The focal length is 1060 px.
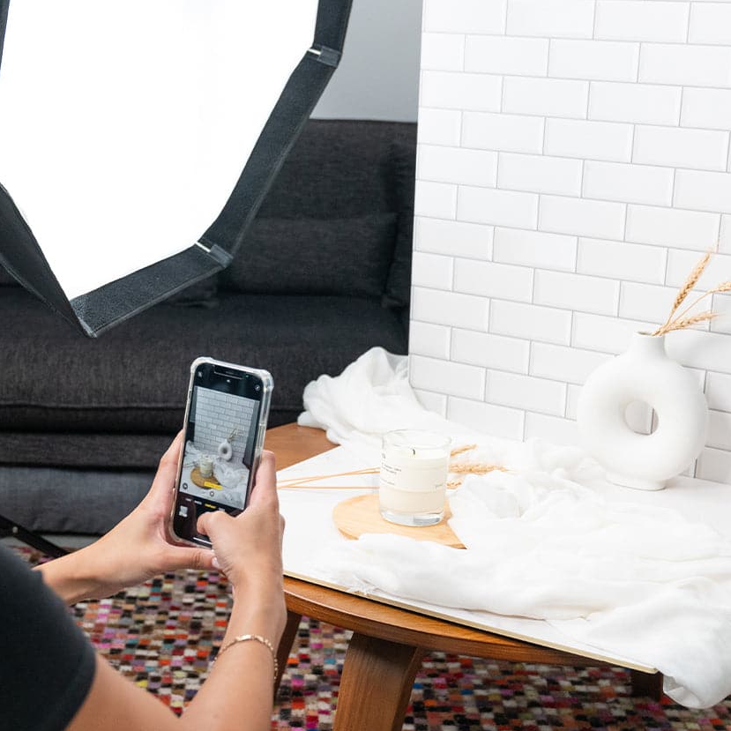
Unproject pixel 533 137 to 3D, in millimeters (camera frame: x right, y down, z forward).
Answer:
(257, -348, 1624)

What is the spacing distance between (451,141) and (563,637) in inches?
36.0

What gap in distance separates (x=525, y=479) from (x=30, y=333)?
1324 millimetres

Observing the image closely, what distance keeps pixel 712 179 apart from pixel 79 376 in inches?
52.8

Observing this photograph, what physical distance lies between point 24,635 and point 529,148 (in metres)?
1.26

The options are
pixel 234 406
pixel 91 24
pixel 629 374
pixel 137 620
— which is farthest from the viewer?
pixel 137 620

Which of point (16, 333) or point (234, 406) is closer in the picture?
point (234, 406)

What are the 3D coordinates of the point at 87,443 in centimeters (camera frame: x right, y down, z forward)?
(-59, 17, 227)

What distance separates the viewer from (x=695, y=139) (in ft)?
4.89

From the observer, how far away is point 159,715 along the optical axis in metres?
0.60

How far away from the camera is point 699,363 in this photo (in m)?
1.54

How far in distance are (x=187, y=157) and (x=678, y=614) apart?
688mm

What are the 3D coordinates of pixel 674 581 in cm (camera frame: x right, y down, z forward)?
(32, 22, 109)

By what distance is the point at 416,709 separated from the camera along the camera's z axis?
1.78m

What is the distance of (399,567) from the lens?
1.10 meters

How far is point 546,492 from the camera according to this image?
1.34 metres

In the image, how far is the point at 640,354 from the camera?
1.45 m

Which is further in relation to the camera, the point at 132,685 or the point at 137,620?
the point at 137,620

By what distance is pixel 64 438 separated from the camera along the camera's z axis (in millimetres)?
2270

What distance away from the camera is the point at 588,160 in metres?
1.58

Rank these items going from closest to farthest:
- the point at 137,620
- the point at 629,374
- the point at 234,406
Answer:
the point at 234,406, the point at 629,374, the point at 137,620

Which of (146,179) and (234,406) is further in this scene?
(234,406)

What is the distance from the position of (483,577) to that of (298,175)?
1913mm
